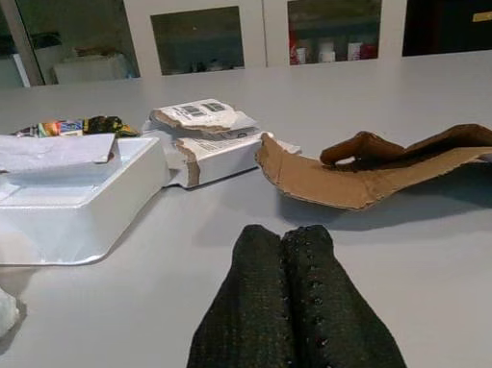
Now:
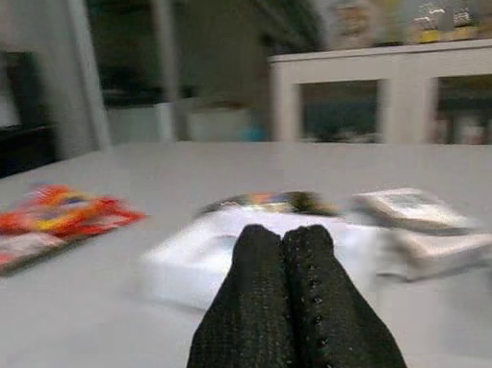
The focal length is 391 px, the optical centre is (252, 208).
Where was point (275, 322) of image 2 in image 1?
on the gripper
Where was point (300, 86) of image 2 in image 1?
[152, 19]
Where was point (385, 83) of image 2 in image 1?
[238, 10]
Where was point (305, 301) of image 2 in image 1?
on the gripper
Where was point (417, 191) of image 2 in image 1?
[216, 101]
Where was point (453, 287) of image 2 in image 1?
[232, 188]
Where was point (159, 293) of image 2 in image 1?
out of view
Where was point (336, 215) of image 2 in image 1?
[135, 137]
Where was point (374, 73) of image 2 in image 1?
[227, 1]
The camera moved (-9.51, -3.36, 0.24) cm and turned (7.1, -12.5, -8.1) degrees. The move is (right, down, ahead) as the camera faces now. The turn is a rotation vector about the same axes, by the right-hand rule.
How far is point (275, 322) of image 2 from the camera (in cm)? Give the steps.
Match in image 1: it moves with the camera, so can't triangulate
Depth ≈ 6.3 cm
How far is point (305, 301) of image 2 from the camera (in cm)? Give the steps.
Match in image 1: it moves with the camera, so can't triangulate
Depth ≈ 6.9 cm
